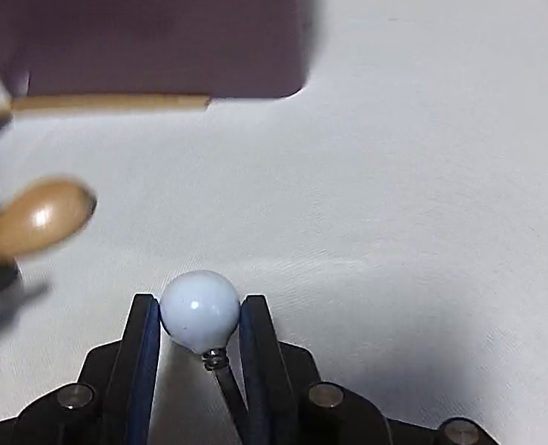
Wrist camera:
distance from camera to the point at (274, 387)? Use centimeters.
~8.8 cm
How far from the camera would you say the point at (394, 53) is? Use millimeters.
~229 mm
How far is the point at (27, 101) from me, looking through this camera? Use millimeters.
~232 mm
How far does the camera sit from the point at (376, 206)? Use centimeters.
~17.6 cm
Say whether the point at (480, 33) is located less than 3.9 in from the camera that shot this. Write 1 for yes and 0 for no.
0
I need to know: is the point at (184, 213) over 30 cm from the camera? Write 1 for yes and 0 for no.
0
